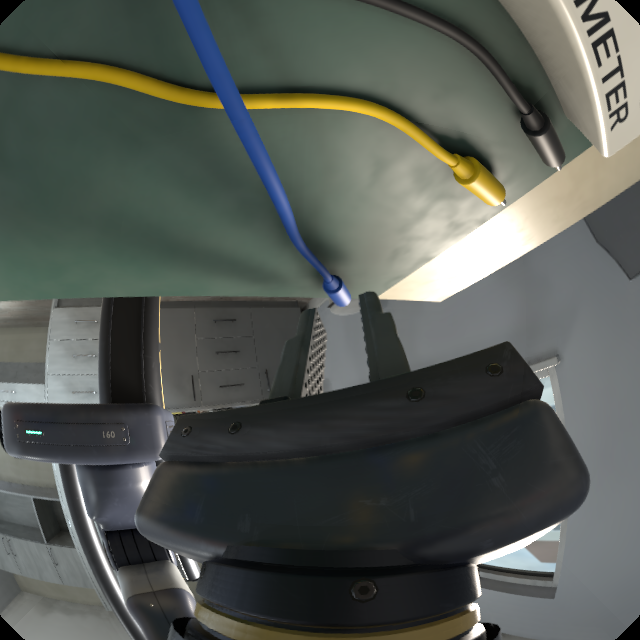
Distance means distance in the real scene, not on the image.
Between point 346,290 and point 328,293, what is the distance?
0.01m

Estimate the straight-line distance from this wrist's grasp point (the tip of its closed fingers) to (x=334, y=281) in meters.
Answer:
0.02

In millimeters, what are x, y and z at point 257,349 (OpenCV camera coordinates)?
(-447, 211, 1835)

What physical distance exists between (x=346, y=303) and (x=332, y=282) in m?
0.03

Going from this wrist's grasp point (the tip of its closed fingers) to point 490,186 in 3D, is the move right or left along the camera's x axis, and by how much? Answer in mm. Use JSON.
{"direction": "right", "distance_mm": 51}

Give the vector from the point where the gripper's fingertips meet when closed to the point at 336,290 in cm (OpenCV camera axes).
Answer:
(-0.4, -1.4, -0.9)

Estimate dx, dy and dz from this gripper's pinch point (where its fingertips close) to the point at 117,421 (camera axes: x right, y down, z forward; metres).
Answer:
(-0.263, 0.128, 0.084)

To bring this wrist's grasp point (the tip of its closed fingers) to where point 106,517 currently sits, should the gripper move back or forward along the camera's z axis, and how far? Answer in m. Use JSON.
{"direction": "forward", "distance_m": 0.052}

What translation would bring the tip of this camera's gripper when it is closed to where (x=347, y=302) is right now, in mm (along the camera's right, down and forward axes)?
(4, -8, 12)

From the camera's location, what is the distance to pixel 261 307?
6.581 feet

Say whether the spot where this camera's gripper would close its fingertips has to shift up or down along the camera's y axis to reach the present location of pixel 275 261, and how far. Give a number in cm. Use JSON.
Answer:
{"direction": "up", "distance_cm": 2.5}

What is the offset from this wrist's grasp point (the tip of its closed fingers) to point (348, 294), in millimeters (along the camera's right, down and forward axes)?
(5, -13, 7)

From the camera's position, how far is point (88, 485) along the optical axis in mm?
210

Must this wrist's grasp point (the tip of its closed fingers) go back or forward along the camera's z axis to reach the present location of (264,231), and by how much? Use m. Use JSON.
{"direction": "back", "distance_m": 0.055}

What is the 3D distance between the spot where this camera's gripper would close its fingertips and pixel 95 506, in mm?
424

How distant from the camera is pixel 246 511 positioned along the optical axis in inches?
1.71

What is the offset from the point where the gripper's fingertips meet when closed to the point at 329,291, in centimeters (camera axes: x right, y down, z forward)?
(-0.8, -1.3, -0.8)

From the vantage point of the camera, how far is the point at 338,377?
1913 millimetres

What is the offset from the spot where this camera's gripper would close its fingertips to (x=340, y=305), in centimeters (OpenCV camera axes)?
(0.0, -0.6, 1.3)
